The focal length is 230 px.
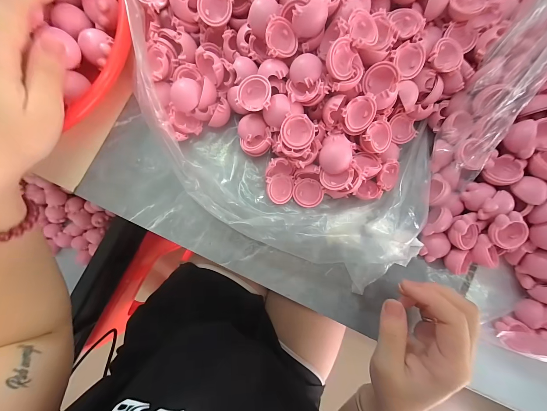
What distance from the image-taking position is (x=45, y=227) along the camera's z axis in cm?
45.4

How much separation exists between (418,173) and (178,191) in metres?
0.243

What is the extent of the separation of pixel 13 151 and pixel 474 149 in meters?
0.368

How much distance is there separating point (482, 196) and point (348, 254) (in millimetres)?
139

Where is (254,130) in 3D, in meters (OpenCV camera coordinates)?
(-0.018, -0.070, 0.215)

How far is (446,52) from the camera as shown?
0.216m

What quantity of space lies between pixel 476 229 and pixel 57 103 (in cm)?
38.7

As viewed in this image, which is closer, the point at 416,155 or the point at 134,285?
the point at 416,155

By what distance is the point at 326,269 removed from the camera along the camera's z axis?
24.1cm

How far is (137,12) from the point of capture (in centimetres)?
19.8

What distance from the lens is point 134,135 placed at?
0.751 feet

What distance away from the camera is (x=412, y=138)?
23.4 centimetres

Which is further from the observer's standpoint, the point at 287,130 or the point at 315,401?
the point at 315,401

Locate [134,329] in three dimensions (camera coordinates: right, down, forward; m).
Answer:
(-0.221, 0.196, 0.366)

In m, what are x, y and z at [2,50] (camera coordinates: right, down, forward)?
(-0.182, -0.104, 0.154)

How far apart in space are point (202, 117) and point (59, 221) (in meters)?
0.455

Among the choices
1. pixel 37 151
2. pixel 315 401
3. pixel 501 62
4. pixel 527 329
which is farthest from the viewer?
pixel 315 401

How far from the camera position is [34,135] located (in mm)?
168

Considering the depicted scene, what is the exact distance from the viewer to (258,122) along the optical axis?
0.215m

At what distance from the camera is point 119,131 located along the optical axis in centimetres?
22.8

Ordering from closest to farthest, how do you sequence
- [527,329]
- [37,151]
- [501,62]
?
[37,151]
[501,62]
[527,329]

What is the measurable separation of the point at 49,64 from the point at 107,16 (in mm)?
77

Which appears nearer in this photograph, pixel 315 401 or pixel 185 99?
pixel 185 99
